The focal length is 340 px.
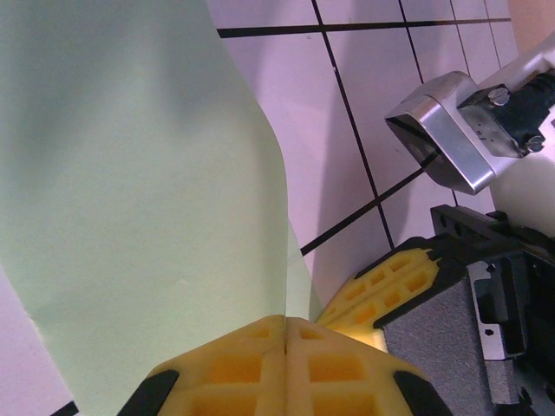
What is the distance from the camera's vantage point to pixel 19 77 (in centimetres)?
9.5

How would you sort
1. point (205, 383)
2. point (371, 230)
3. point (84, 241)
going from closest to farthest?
point (205, 383) → point (84, 241) → point (371, 230)

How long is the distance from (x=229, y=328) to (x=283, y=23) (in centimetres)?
14.1

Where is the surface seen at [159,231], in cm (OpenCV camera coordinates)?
(-3.9, 0.7, 11.6)

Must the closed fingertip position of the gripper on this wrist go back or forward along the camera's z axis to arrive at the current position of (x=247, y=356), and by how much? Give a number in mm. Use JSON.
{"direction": "back", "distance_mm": 22}

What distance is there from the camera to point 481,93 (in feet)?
0.374

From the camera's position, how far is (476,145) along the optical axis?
4.78 inches

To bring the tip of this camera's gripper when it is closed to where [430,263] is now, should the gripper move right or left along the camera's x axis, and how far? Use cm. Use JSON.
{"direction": "right", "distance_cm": 6.2}

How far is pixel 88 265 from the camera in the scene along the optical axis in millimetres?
101

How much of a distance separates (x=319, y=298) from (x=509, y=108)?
0.348 ft

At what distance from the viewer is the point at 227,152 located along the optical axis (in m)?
0.137

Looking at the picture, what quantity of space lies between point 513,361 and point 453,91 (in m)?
0.105

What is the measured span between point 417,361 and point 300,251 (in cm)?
6.3

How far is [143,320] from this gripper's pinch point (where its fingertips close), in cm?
4.7

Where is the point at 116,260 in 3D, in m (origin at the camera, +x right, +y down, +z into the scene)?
(-0.050, 0.016, 0.106)

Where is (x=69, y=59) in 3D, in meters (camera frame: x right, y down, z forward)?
(-0.063, -0.046, 0.104)

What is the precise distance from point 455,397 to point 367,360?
85 mm

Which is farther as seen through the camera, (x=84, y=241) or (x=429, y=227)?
(x=429, y=227)

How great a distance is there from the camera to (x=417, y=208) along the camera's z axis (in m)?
0.229

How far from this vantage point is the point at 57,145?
0.326ft

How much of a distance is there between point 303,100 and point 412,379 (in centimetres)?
13.6

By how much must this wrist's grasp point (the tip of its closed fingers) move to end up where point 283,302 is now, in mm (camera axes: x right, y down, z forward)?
(2, 5, 54)

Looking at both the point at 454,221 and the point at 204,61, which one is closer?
the point at 204,61

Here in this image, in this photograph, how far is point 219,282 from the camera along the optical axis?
129 mm

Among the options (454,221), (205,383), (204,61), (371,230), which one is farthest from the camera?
(371,230)

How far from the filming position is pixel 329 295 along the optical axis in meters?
0.166

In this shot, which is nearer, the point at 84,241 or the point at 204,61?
the point at 84,241
